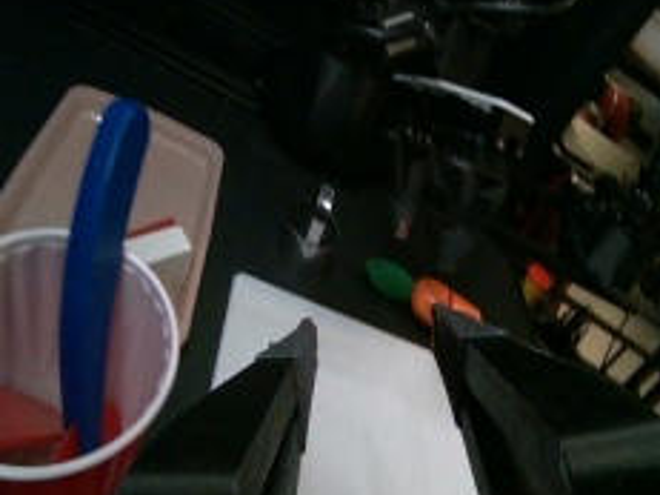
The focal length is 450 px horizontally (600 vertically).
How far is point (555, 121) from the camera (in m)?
0.702
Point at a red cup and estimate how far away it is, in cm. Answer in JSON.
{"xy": [141, 361], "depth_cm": 23.3}
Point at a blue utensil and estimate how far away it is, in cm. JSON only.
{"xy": [104, 224], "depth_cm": 20.3}
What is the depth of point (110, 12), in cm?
51.1
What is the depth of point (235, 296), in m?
0.383
